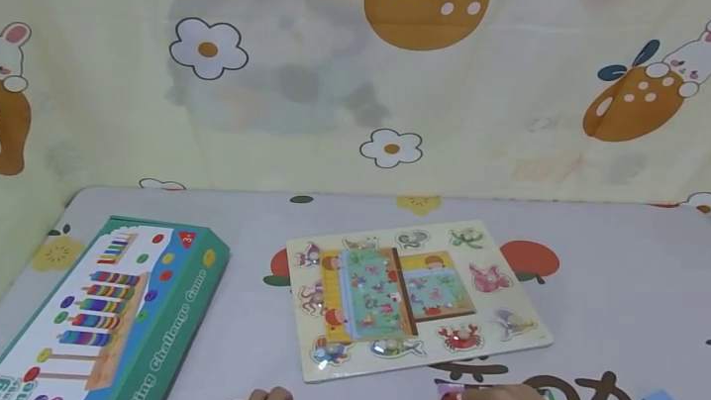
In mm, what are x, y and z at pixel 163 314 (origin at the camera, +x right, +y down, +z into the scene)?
(-214, 141, 554)

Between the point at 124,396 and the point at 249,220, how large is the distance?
310 millimetres

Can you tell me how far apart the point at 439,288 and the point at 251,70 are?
0.397 metres

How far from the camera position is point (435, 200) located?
0.793m

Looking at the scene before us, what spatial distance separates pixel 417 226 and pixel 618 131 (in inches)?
12.63

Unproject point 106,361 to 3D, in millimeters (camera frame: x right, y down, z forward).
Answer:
(-250, 180, 504)

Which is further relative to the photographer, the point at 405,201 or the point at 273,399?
the point at 405,201

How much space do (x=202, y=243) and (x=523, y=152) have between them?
47.1cm

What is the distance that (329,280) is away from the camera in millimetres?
653

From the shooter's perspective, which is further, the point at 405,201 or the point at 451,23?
the point at 405,201

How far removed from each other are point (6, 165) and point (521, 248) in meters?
0.689

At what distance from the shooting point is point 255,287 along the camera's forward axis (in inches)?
25.36

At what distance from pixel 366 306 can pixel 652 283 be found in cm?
40.3

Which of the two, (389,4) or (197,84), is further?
(197,84)

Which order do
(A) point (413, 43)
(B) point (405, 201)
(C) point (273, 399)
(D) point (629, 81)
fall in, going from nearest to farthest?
(C) point (273, 399) → (A) point (413, 43) → (D) point (629, 81) → (B) point (405, 201)

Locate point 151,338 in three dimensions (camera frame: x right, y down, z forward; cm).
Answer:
(-21.8, 16.3, 53.2)

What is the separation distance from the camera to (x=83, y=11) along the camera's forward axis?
522 millimetres

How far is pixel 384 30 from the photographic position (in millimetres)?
542

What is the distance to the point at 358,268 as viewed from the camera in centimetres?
67.0

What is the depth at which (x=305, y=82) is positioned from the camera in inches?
23.97

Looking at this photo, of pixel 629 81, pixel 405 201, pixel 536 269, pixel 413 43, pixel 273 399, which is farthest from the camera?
pixel 405 201

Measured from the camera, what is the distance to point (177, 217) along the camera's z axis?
2.440ft

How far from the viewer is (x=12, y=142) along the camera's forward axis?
0.604 meters
